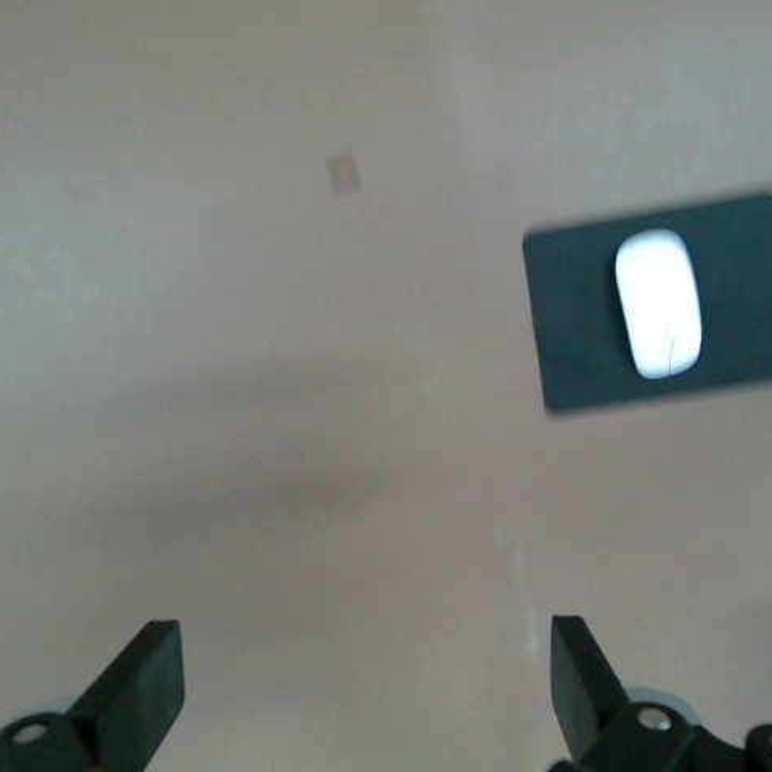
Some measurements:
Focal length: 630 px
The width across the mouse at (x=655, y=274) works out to 60 mm.
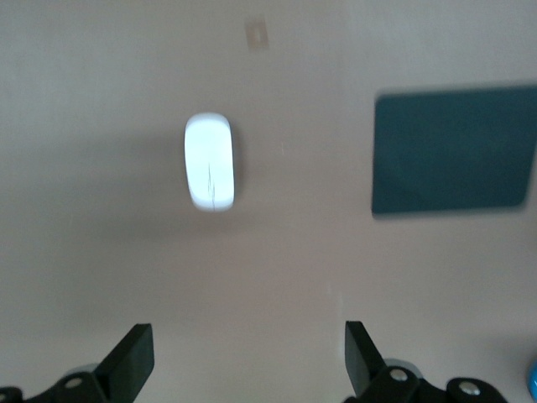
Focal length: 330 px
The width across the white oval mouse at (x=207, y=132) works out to 59 mm.
